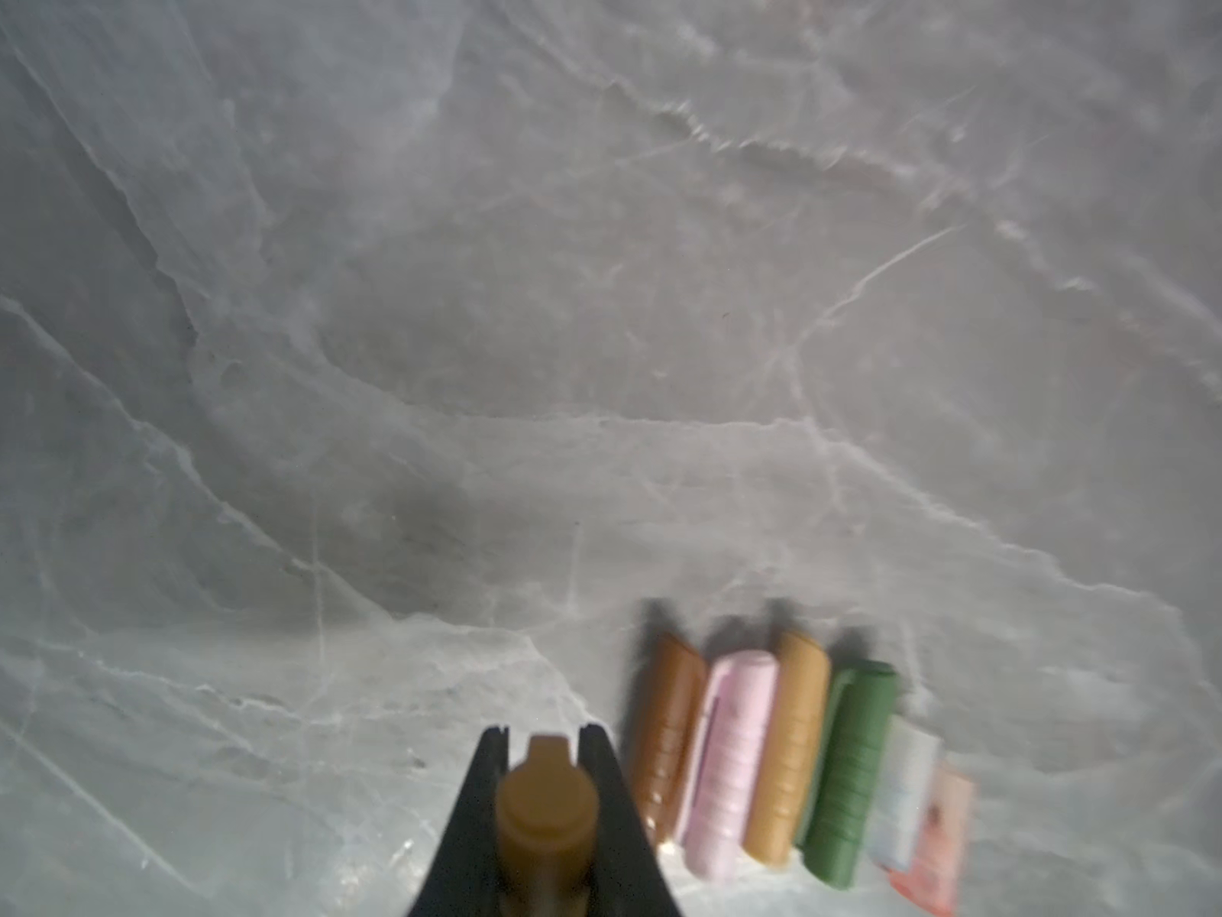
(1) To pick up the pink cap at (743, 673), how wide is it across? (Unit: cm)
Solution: It's about 1.8 centimeters across.
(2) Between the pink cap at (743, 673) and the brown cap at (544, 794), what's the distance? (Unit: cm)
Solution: Best guess: 9.3 centimeters.
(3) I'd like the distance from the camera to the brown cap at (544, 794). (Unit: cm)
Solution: 6.6 centimeters from the camera.
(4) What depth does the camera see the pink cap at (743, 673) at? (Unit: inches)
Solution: Roughly 5.5 inches.
